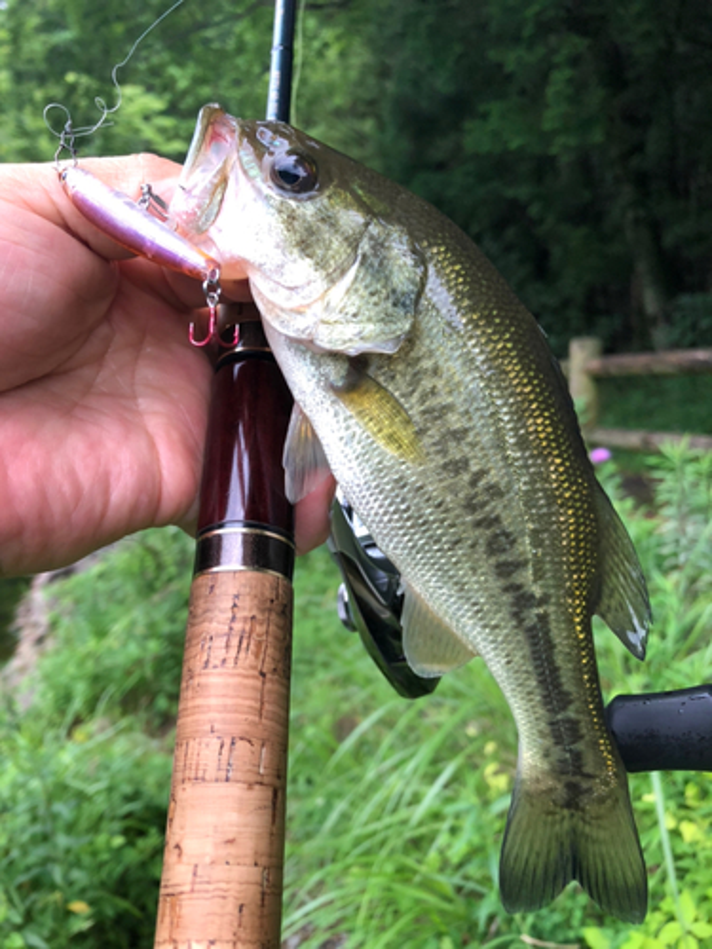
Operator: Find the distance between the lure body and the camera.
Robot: About 9.5 inches
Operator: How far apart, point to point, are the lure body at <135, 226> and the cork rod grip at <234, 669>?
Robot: About 4.7 inches
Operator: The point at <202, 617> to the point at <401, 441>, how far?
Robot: About 2.9 inches
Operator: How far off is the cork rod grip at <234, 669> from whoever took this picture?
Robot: About 9.3 inches
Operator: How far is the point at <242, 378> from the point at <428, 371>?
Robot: About 2.3 inches
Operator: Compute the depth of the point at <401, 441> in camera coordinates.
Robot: About 10.1 inches
